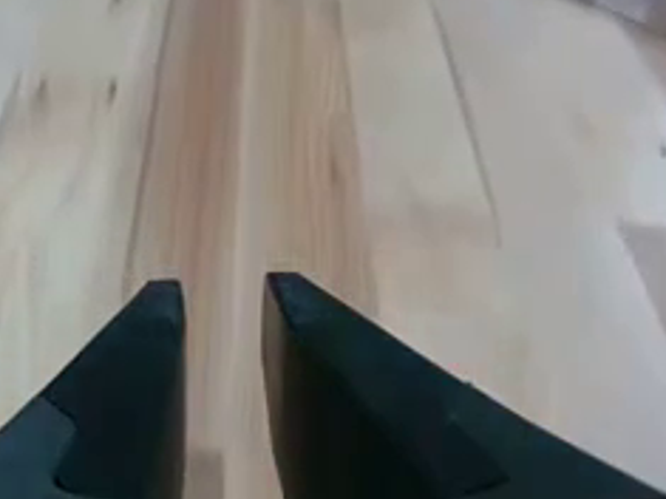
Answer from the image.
- Between the spot at column 568, row 304 and the spot at column 559, row 146, which is further from where the shot was taken?
- The spot at column 559, row 146.
- the depth at the spot at column 344, row 483?
- About 0.080 m.
- Check the photo: how much farther is the spot at column 355, row 160 than the spot at column 435, row 469?
- About 0.277 m.
- Distance of the spot at column 616, row 412 from the lens?
- About 0.281 m.
- Can you estimate how far the spot at column 616, row 412 is from the spot at column 344, row 483?
- About 0.216 m.
- How much distance separates the camera from the spot at column 177, row 253?
- About 0.286 m.
